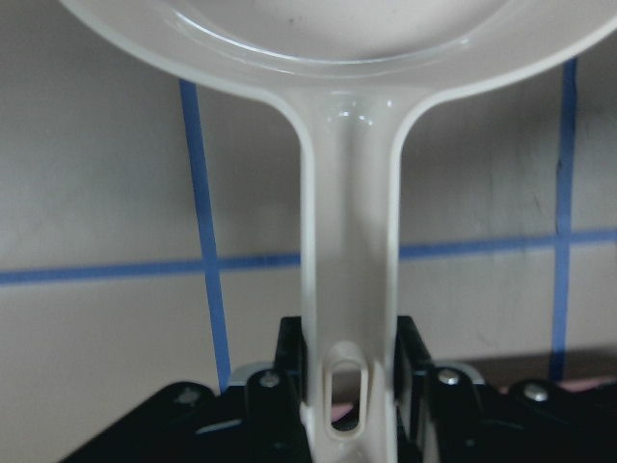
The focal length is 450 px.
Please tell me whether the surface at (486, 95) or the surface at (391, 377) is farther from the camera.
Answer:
the surface at (486, 95)
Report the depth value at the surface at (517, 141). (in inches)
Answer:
approx. 11.3 inches
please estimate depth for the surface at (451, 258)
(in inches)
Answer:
approx. 12.0 inches
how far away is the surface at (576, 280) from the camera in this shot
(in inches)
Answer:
approx. 12.3 inches
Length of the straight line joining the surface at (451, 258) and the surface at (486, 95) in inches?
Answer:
approx. 4.2 inches
